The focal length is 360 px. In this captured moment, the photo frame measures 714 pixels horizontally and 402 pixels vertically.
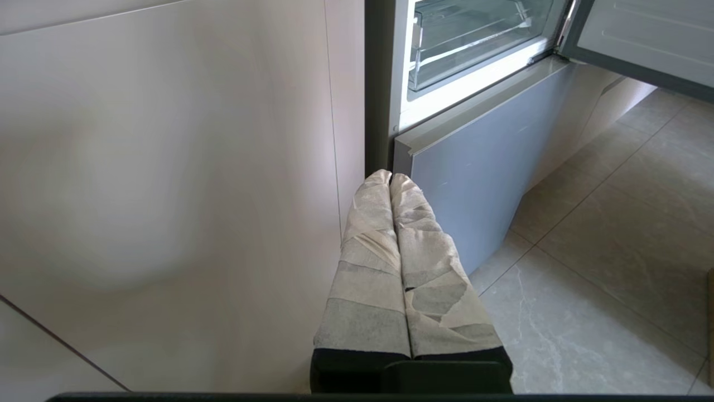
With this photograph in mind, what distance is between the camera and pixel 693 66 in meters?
0.67

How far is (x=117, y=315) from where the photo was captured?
47.0cm

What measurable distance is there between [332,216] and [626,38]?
2.251 feet

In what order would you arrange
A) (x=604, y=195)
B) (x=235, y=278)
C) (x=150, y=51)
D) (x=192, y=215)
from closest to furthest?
(x=150, y=51)
(x=192, y=215)
(x=235, y=278)
(x=604, y=195)

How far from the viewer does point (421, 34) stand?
0.62 m

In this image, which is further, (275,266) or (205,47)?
(275,266)

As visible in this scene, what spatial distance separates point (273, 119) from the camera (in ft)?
1.55

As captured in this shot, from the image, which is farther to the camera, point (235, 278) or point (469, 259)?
point (469, 259)

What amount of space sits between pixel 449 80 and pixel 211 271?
53.0 centimetres

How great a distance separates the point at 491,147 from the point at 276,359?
683 mm

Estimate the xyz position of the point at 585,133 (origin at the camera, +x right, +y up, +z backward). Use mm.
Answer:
(1015, 316, -1613)

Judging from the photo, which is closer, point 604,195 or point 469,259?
point 469,259

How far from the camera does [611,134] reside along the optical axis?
1837mm

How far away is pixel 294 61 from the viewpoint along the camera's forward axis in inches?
17.66

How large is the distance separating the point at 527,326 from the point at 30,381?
1223 mm

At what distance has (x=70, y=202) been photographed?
36.1 cm

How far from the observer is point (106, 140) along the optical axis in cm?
35.5

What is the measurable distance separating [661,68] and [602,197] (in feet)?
3.25

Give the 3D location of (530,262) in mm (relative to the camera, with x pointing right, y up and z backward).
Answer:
(635, -215, -1340)

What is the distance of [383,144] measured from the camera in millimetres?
640

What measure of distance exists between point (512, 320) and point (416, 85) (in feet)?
3.01

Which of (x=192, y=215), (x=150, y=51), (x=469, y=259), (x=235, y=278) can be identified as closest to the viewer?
(x=150, y=51)

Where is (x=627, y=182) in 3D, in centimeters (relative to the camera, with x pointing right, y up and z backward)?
(120.6, 10.0, -161.9)
